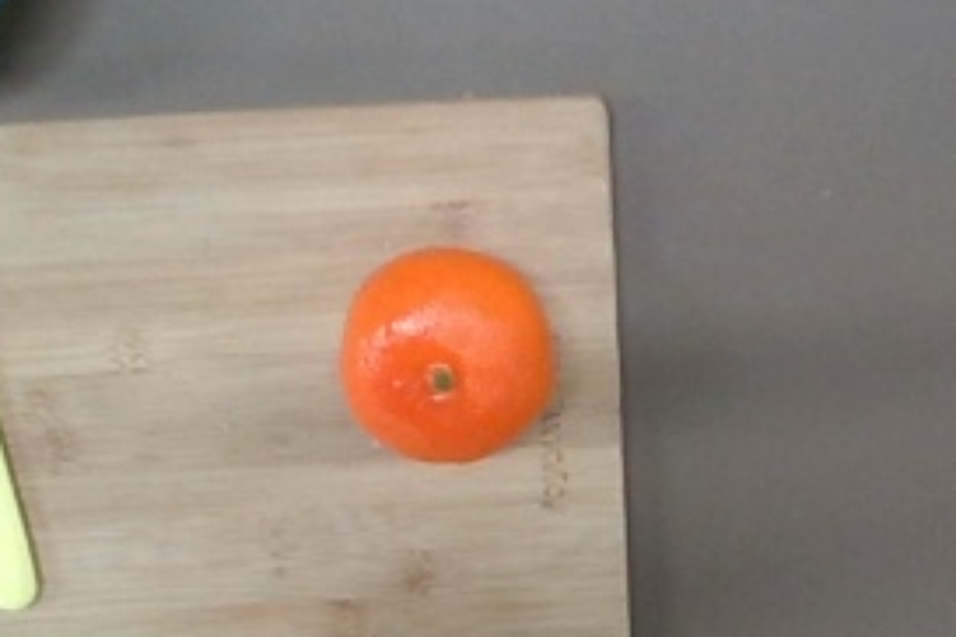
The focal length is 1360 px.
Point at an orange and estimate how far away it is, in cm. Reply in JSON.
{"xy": [446, 341], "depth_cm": 44.5}
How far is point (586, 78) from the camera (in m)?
0.489
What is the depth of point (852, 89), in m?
0.494
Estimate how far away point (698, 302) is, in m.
0.514
